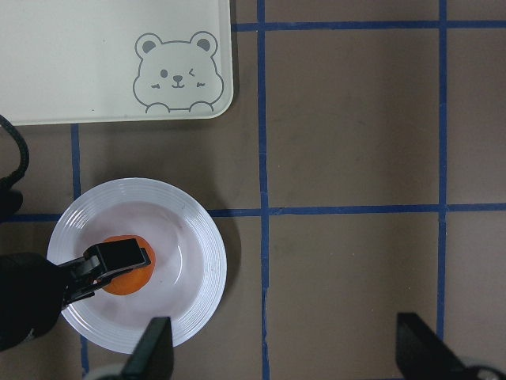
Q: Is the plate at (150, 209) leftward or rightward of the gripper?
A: left
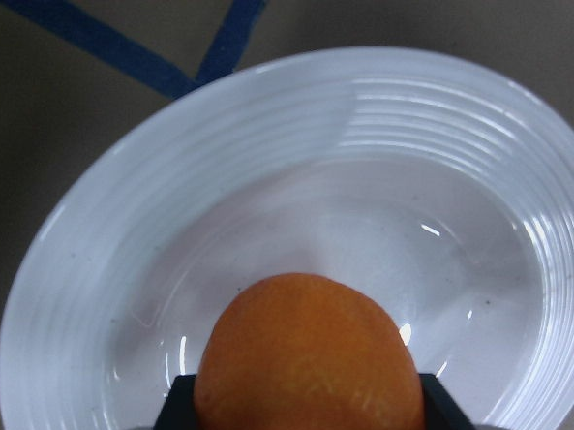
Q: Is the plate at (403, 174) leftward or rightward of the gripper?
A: right
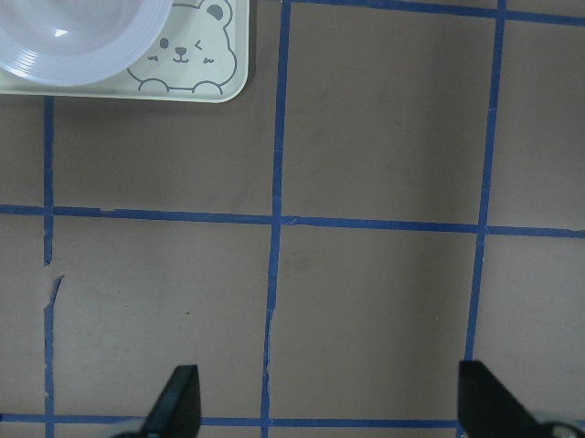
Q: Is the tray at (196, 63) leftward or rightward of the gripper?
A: left
